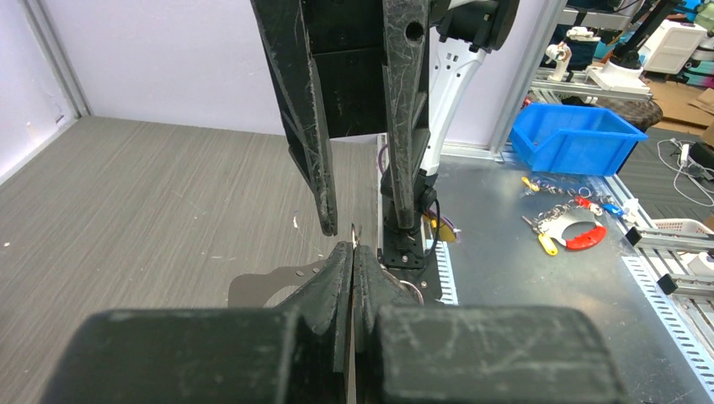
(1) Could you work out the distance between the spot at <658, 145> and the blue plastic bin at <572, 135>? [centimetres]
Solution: 271.8 centimetres
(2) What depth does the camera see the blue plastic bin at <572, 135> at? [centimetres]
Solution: 78.0 centimetres
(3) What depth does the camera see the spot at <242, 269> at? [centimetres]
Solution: 58.7 centimetres
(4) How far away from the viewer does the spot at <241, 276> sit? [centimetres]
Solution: 57.6 centimetres
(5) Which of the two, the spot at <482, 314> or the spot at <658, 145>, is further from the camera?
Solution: the spot at <658, 145>
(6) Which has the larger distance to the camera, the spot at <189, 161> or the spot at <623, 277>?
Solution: the spot at <189, 161>
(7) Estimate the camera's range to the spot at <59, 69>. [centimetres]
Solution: 80.4 centimetres
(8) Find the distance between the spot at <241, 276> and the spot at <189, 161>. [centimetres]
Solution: 33.6 centimetres
